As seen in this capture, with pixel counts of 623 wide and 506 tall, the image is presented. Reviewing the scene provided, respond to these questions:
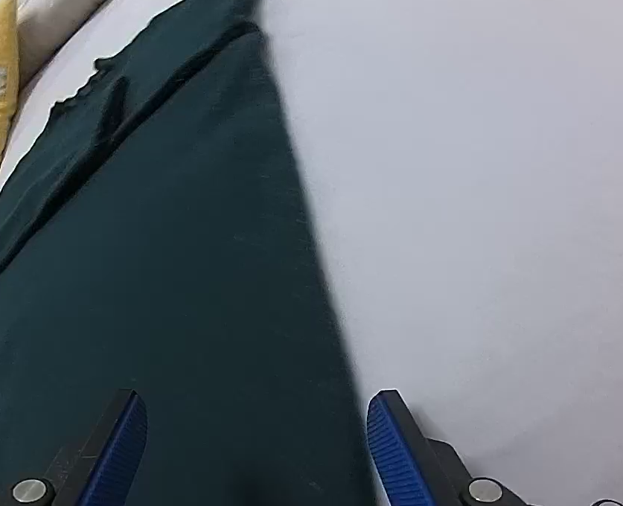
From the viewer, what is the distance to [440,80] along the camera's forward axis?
22.5 cm

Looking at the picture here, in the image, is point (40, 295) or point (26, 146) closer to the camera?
point (40, 295)

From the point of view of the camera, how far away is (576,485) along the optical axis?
0.381ft

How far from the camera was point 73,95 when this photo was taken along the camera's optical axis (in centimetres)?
58.8

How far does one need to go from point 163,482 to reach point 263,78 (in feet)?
0.830

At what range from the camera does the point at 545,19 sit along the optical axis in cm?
20.6

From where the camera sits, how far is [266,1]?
37.3 cm

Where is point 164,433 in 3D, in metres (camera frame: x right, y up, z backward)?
(-0.069, -0.086, -0.200)

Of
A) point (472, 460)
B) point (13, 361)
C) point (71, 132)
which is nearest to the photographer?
point (472, 460)

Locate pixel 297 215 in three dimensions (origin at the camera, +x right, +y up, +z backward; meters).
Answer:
(-0.007, 0.019, -0.230)

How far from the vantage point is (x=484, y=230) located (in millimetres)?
177

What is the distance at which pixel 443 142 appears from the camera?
207 millimetres

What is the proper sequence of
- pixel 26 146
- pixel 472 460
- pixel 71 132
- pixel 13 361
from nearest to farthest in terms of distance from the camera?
pixel 472 460 → pixel 13 361 → pixel 71 132 → pixel 26 146

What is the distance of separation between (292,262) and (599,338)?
13.8 cm

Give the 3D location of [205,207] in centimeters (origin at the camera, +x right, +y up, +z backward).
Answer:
(-6.1, 2.7, -26.2)

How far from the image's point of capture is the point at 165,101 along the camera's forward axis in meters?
0.356

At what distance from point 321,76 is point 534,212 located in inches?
6.53

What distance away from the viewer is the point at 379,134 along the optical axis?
0.231 meters

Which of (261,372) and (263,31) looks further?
(263,31)

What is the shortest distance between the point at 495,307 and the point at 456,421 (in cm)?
4.4

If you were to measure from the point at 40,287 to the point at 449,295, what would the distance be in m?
0.334

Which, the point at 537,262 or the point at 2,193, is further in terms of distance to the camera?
the point at 2,193

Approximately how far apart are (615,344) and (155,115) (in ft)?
1.149
